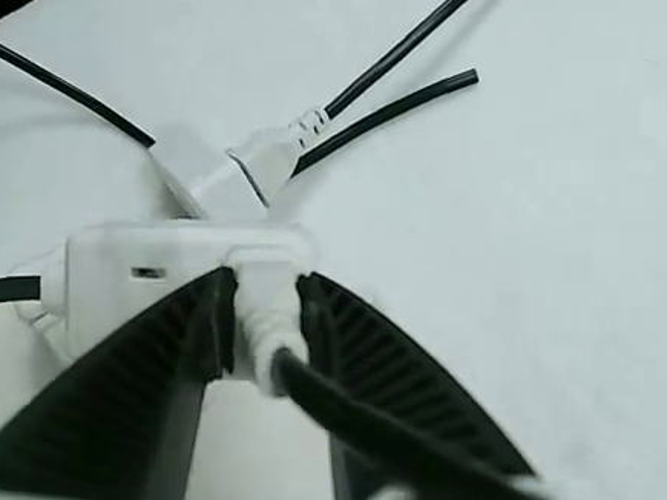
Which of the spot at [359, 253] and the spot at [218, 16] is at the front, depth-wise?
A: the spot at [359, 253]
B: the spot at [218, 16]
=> A
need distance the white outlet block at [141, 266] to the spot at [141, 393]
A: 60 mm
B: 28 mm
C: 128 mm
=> A
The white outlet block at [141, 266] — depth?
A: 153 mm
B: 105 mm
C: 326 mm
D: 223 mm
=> A
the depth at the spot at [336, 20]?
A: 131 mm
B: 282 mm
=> B
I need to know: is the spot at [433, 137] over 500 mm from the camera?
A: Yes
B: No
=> B
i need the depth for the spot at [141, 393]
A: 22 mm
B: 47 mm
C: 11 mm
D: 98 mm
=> D
